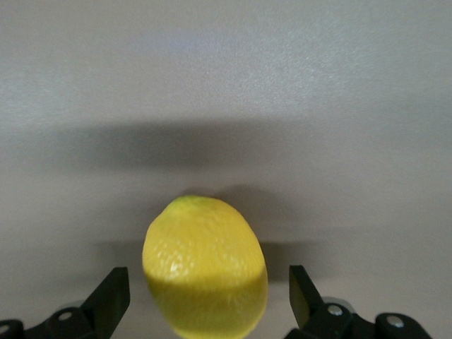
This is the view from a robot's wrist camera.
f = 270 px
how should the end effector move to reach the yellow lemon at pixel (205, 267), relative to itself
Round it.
0 cm left; 2 cm up; 3 cm back.
